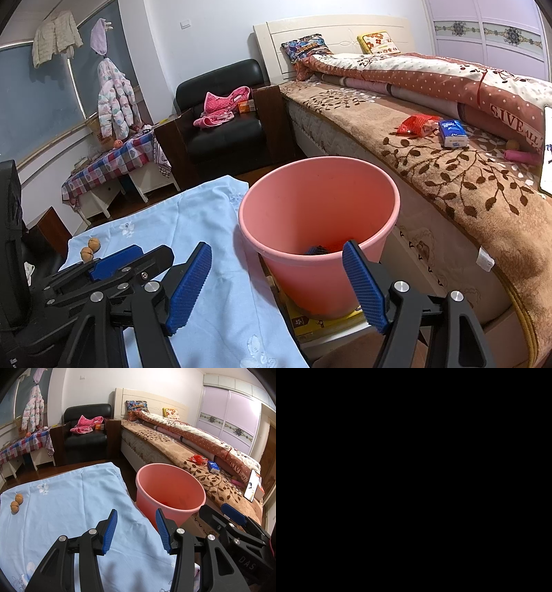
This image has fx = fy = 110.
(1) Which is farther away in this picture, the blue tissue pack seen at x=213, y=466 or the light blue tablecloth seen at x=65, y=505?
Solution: The blue tissue pack
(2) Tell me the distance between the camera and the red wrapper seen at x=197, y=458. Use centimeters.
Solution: ~47.9cm
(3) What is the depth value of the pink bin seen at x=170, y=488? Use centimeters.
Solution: ~41.7cm
